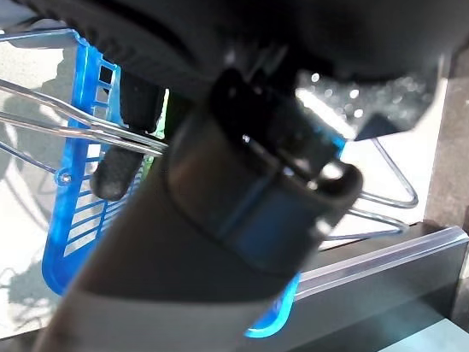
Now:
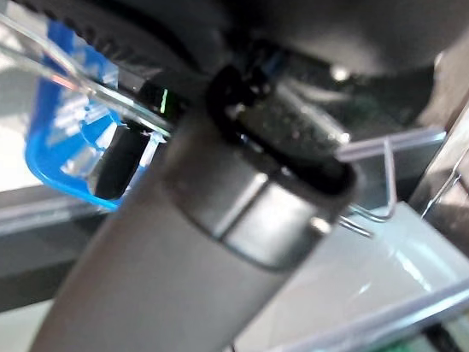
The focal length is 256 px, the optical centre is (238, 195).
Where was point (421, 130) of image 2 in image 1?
[441, 233]
